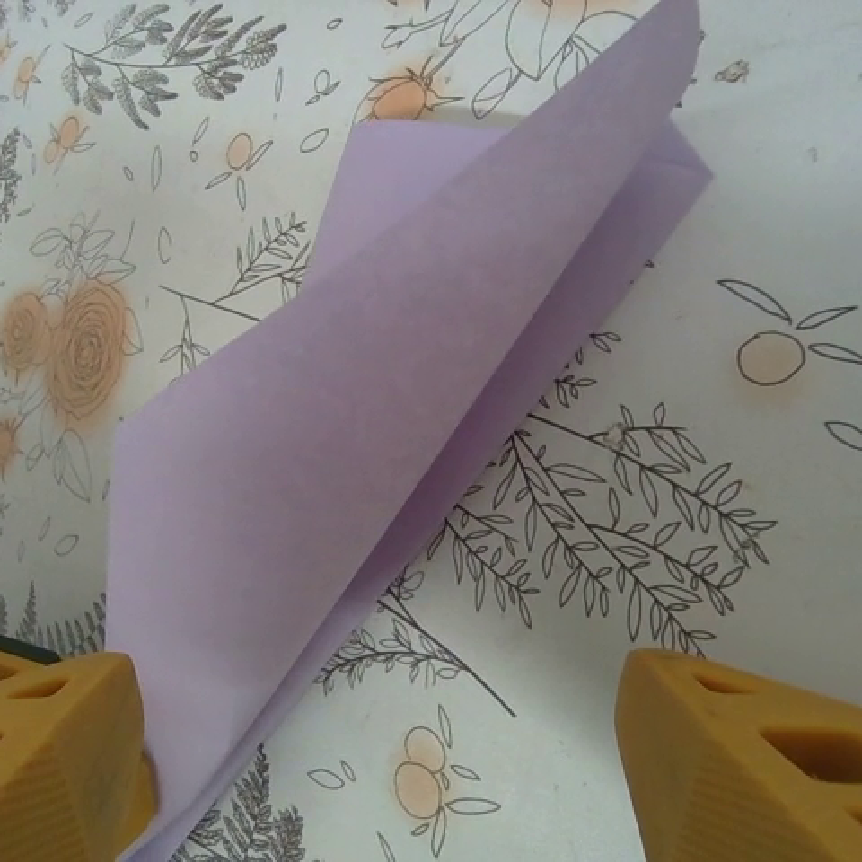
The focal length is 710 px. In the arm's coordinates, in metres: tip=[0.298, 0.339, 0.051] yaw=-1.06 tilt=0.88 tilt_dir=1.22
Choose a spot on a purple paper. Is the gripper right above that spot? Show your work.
Purple paper: pixel (392, 422)
Going straight down, the gripper lands at: (506, 655)
Error right in the image: about -0.006 m
Error up in the image: about 0.038 m
Image right, in the arm's axes = (cos(yaw), sin(yaw)) = (cos(-1.06), sin(-1.06)) = (0.489, -0.872)
Image up, in the arm's axes = (-sin(yaw), cos(yaw)) = (0.872, 0.489)
Move = error right * image right + error up * image up = -0.006 * (0.489, -0.872) + 0.038 * (0.872, 0.489) = (0.030, 0.024) m
Goal = tip + move = (0.298, 0.339) + (0.030, 0.024) = (0.328, 0.363) m
Distance to move = sqrt(0.030^2 + 0.024^2) = 0.038 m
Lined up (within 0.02 m)? 0.038 >= 0.02, so no
